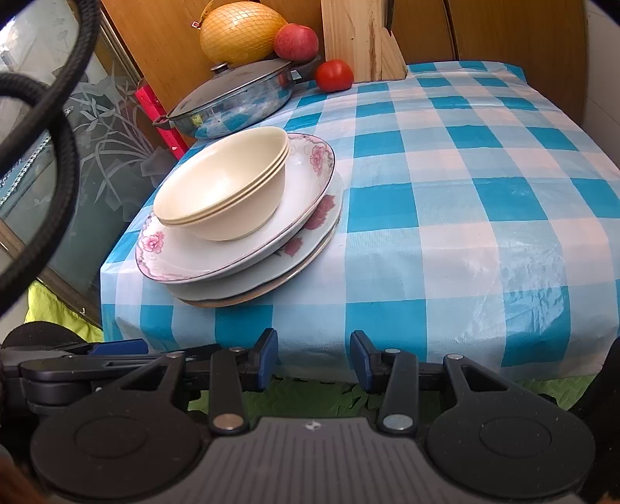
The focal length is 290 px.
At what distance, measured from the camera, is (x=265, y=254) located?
0.17 metres

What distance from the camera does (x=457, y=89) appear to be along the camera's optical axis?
35.7cm

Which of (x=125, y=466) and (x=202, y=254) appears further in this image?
(x=202, y=254)

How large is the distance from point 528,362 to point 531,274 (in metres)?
0.06

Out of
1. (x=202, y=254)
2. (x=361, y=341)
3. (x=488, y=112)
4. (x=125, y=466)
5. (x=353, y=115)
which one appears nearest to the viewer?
(x=125, y=466)

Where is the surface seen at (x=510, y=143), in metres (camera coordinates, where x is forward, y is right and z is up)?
(0.239, 0.216, 0.138)

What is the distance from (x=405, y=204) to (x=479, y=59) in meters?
0.53

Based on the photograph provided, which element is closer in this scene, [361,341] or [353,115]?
[361,341]

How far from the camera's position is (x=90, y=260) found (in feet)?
2.09

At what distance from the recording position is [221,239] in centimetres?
20.3

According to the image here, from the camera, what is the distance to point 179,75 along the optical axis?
0.57 meters

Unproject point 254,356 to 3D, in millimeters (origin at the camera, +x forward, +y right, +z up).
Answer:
(101, -21, -31)

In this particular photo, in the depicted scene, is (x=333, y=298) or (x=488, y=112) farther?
(x=488, y=112)

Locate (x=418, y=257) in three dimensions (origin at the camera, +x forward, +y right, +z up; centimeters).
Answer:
(19.4, 7.4, 0.9)

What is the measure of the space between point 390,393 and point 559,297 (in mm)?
171

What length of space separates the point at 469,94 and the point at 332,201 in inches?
13.19

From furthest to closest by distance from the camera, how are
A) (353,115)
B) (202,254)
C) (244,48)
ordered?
(244,48), (353,115), (202,254)

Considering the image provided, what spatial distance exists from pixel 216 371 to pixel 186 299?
12.8 centimetres

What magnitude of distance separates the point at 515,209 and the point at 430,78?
386mm

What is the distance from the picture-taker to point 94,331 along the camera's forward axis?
0.62 metres

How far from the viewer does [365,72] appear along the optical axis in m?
0.45

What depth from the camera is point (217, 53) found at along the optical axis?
0.41 meters

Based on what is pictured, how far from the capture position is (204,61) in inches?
21.21
